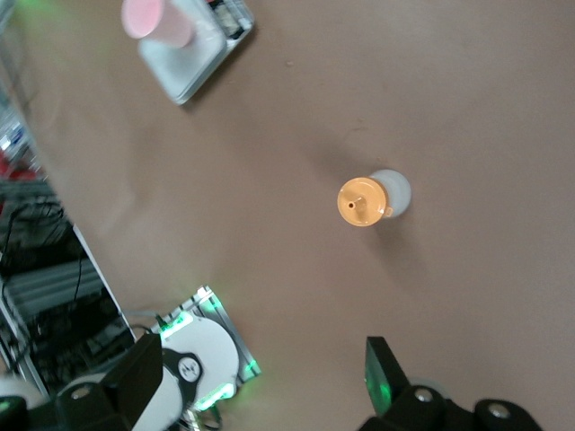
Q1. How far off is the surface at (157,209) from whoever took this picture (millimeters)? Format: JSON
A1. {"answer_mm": 713}

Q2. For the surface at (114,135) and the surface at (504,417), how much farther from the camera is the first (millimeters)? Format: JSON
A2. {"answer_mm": 650}

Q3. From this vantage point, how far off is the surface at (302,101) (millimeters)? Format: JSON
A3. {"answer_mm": 552}

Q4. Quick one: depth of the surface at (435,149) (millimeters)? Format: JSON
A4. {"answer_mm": 478}

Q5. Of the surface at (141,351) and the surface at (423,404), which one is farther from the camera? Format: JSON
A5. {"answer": "surface at (141,351)"}

